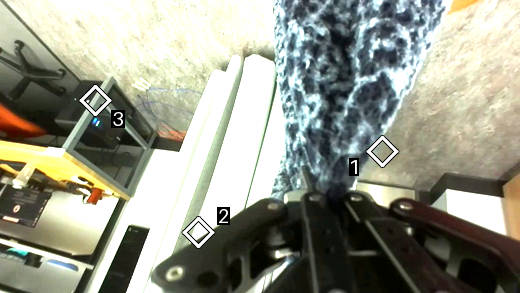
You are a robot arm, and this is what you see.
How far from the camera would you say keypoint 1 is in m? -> 2.55
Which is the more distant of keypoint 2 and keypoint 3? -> keypoint 3
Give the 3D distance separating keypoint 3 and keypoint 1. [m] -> 2.49
